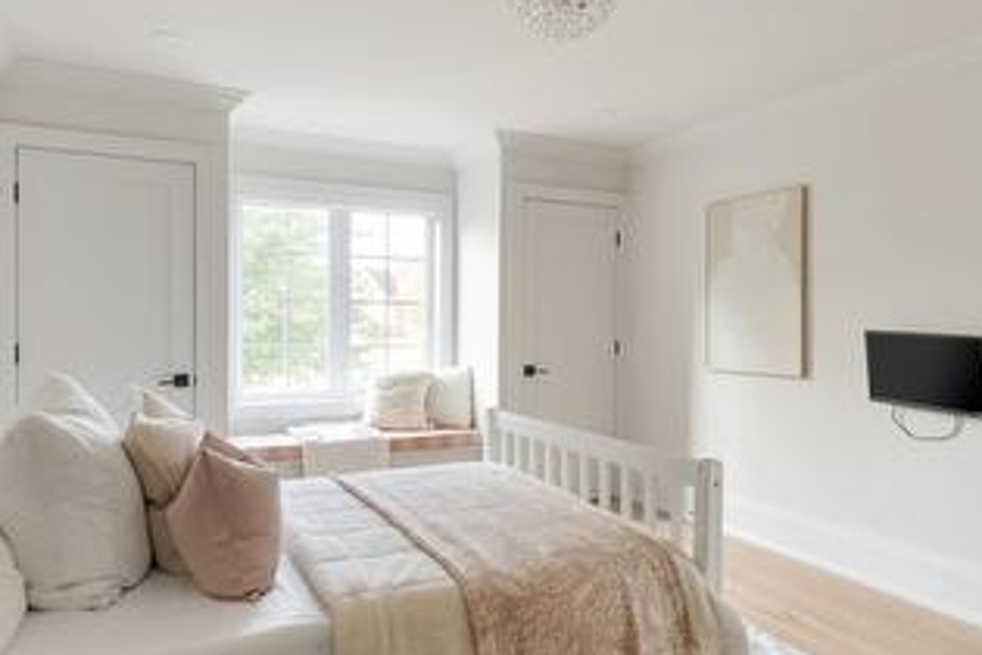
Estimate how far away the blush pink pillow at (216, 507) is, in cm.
174.2
